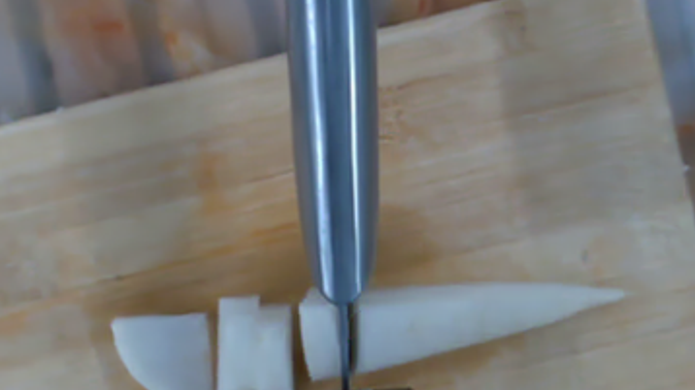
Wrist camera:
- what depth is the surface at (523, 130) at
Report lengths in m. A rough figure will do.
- 0.29 meters
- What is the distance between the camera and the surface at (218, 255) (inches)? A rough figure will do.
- 12 inches
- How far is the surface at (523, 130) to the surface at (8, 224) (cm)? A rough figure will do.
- 17 centimeters
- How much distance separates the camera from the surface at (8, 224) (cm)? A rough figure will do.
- 30 centimeters
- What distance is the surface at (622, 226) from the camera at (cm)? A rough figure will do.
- 29 centimeters
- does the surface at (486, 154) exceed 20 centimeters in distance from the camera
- yes
